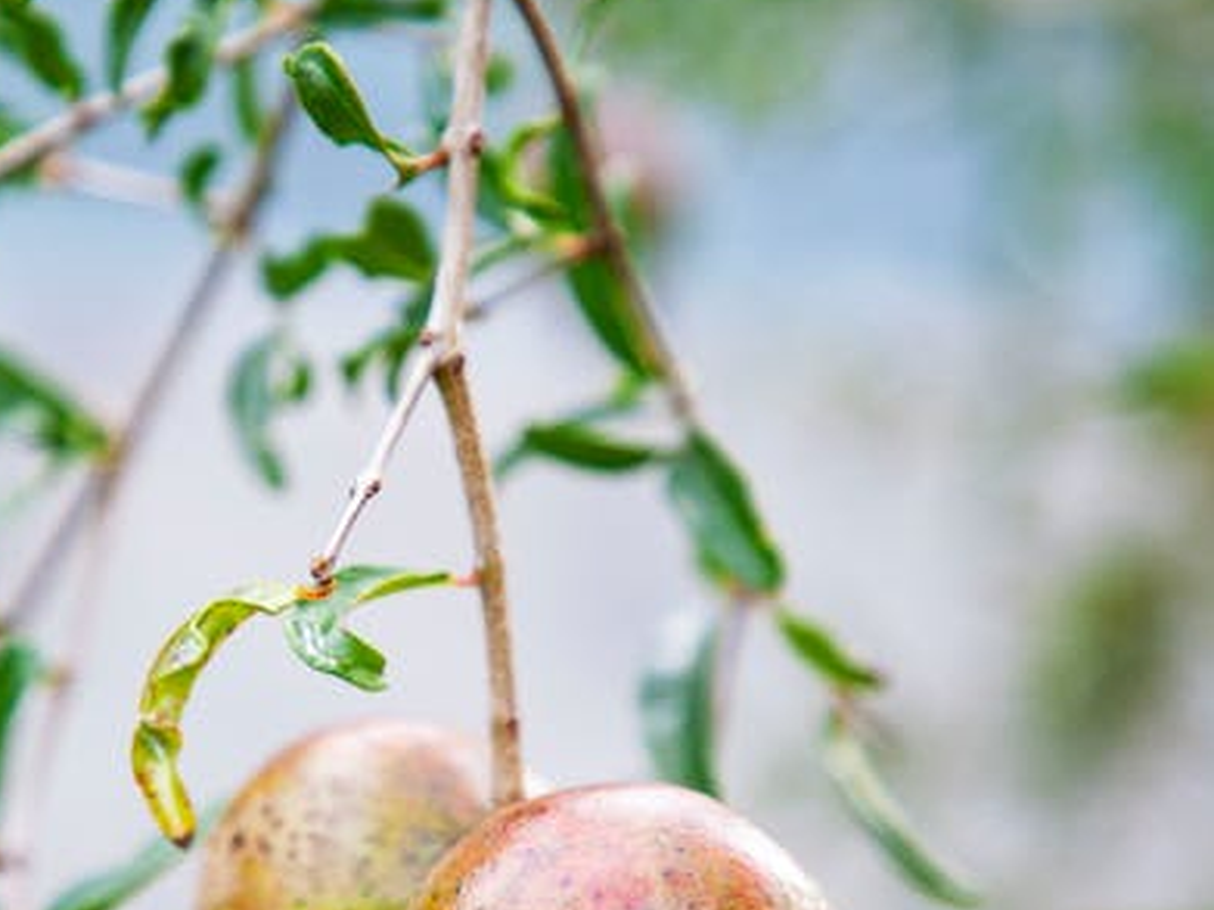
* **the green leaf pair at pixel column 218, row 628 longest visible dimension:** 5 centimeters
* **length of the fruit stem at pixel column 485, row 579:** 6 centimeters
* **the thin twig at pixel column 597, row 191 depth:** 66 centimeters
